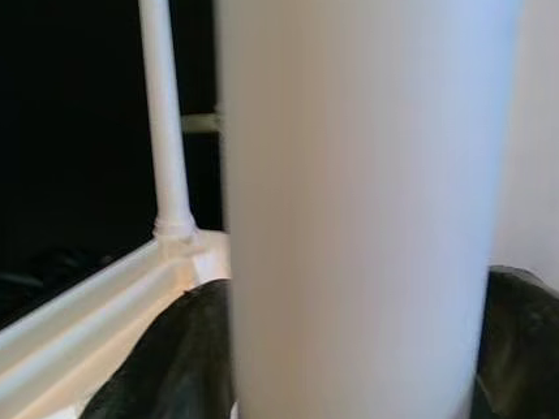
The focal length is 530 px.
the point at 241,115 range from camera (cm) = 7
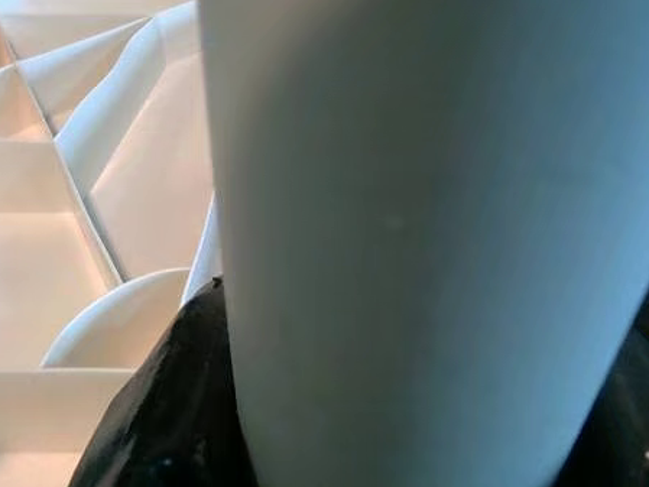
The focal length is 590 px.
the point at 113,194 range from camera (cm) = 23
